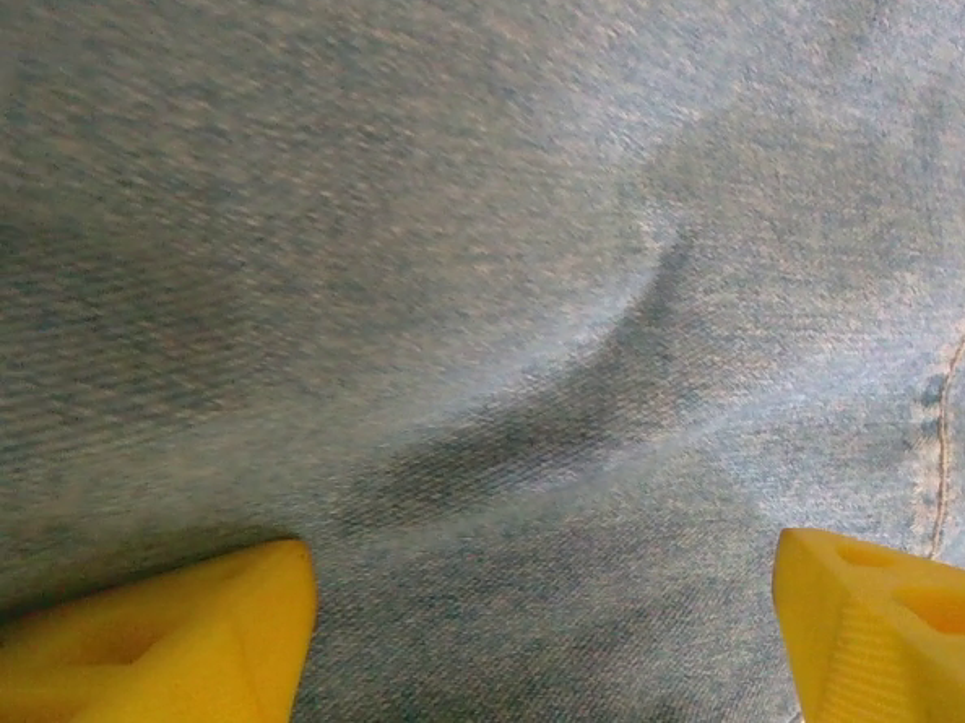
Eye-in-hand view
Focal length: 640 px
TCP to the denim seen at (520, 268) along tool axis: 0.8 inches.
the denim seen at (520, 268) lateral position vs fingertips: 0.1 inches left.
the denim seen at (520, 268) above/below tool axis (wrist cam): 1.5 inches up.
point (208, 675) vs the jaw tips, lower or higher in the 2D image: Lower.
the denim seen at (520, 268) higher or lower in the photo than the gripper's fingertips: Higher.
